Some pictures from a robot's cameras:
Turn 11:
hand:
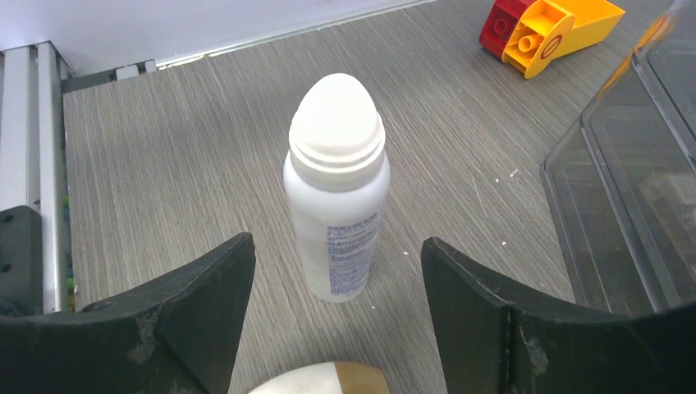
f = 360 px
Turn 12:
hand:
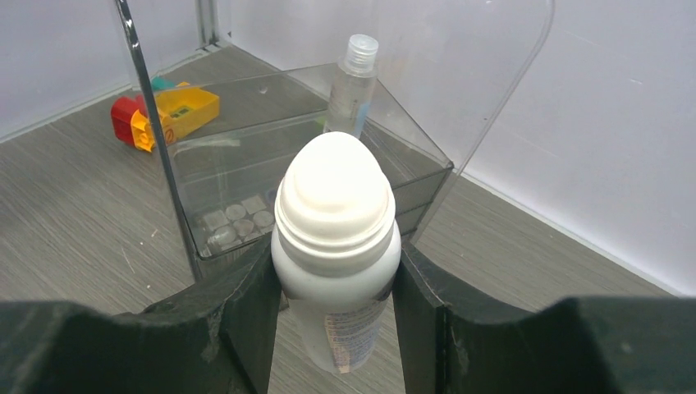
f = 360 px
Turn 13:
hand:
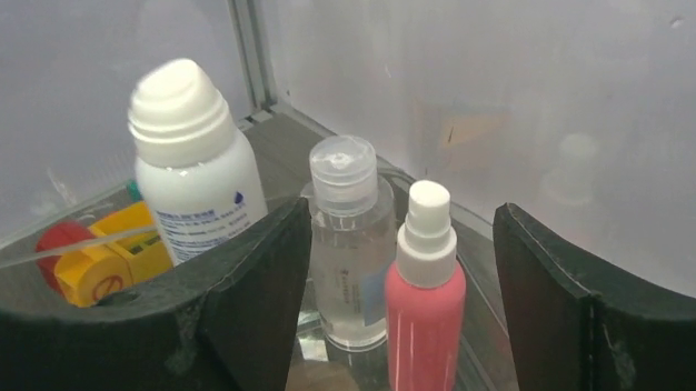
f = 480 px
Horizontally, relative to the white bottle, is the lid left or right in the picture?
Right.
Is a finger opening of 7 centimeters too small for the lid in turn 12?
No.
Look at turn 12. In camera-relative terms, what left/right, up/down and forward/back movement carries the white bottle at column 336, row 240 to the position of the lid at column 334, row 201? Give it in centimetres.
0.1 centimeters to the left, 1.1 centimeters up and 0.3 centimeters back.
